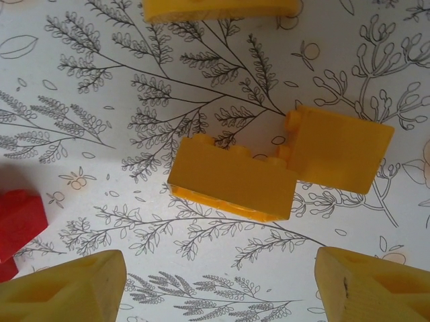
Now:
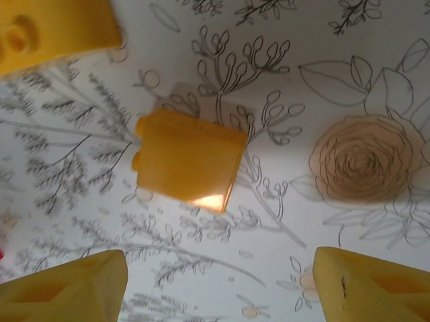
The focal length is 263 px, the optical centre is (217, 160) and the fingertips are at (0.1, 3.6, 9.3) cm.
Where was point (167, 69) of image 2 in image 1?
[330, 45]
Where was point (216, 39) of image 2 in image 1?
[383, 29]
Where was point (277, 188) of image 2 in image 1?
[390, 168]
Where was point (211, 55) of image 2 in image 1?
[374, 41]
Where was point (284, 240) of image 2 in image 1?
[381, 219]
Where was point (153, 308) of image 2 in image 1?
[220, 292]
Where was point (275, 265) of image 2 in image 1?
[364, 243]
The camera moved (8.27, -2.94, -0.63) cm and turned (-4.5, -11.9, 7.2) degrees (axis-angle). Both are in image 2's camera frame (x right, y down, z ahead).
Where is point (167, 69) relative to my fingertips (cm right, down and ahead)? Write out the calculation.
Match in image 1: (330, 45)
Lens distortion: small
Corrected for the turn = (330, 45) rotated by (4.5, 11.9, -7.2) degrees = (389, -16)
Parallax in x = 389 - 167 = 222 px
Pixels from centre = 389 - 217 = 172 px
Depth = (focal length * move right - pixels from centre * move ahead) / parallax = (263 * 8.27 - 172 * (-0.63)) / 222 = (2175.01 - (-108.36)) / 222 = 2283.37 / 222 = 10.3 cm
Right of the camera = (x - centre x) * depth / focal length = (167 - 217) * 10.3 / 263 = -2.0 cm
Down from the camera = (y - centre y) * depth / focal length = (69 - 160) * 10.3 / 263 = -3.6 cm
Offset = (right, down, depth) - fingertips = (-2.0, -3.6, 10.3) - (0.1, 3.6, 9.3) = (-2.1, -7.2, 1.0) cm
Between the fingers? no
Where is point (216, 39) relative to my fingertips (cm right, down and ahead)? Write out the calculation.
Match in image 1: (383, 29)
Lens distortion: small
Corrected for the turn = (383, 29) rotated by (4.5, 11.9, -7.2) degrees = (459, -53)
Parallax in x = 459 - 216 = 243 px
Pixels from centre = 459 - 217 = 242 px
Depth = (focal length * move right - pixels from centre * move ahead) / parallax = (263 * 8.27 - 242 * (-0.63)) / 243 = (2175.01 - (-152.46)) / 243 = 2327.47 / 243 = 9.6 cm
Right of the camera = (x - centre x) * depth / focal length = (216 - 217) * 9.6 / 263 = 0.0 cm
Down from the camera = (y - centre y) * depth / focal length = (39 - 160) * 9.6 / 263 = -4.4 cm
Offset = (right, down, depth) - fingertips = (0.0, -4.4, 9.6) - (0.1, 3.6, 9.3) = (-0.1, -8.0, 0.3) cm
Between the fingers? no
